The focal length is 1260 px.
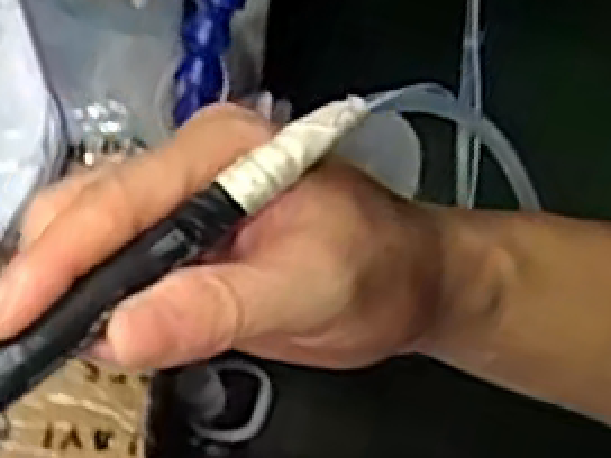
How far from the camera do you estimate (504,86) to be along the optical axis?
188.7cm

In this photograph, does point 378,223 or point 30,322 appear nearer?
point 30,322

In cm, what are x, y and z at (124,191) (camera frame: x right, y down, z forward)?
(-4.6, -0.9, 31.6)

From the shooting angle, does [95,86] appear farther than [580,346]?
Yes

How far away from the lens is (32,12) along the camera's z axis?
2.230ft

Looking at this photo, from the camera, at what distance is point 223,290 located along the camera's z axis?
31.9 centimetres

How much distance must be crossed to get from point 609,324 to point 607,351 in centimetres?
1.4

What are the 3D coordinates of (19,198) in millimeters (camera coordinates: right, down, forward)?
(-141, -15, 614)

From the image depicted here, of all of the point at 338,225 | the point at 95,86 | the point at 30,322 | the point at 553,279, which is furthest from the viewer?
the point at 95,86

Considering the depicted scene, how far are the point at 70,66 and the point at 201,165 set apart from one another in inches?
14.59

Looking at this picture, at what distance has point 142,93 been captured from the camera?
0.682m

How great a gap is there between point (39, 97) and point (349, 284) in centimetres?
34.9

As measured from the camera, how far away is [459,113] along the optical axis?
0.380 meters

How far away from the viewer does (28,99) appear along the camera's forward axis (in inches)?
25.16

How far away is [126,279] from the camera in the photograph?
31.4 centimetres

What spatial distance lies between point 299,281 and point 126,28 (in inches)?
15.87

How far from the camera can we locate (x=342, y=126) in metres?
0.341

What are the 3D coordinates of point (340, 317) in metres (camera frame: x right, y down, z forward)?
(0.009, 0.023, 0.336)

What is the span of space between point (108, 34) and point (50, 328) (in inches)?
16.15

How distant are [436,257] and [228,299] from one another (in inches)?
2.98

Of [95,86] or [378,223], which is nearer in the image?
[378,223]

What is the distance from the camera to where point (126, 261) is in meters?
0.315

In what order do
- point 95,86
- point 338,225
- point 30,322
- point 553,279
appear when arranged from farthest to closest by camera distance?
point 95,86 → point 553,279 → point 338,225 → point 30,322
